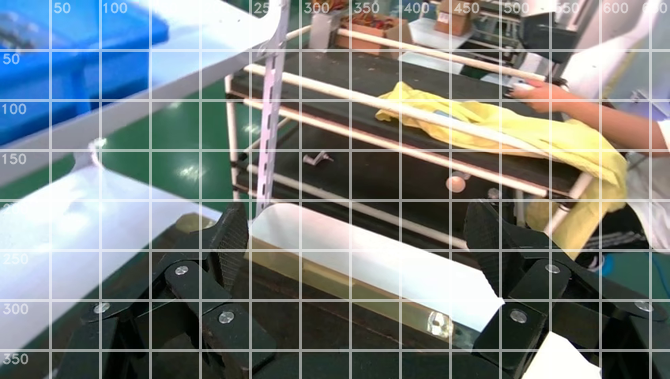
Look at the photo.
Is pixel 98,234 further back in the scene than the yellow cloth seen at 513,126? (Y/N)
N
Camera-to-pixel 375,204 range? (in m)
1.254
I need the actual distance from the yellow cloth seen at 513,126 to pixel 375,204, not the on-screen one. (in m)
0.521
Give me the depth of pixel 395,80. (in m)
1.288
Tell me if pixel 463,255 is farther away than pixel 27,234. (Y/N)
Y
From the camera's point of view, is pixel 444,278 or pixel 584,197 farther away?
pixel 584,197
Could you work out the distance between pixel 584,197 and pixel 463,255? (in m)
0.395
